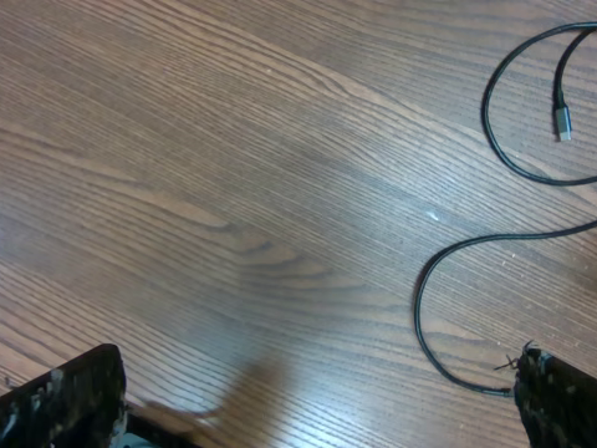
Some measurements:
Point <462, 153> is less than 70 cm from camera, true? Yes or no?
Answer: Yes
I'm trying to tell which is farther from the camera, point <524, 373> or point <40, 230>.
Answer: Point <40, 230>
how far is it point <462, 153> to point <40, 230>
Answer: About 39.3 cm
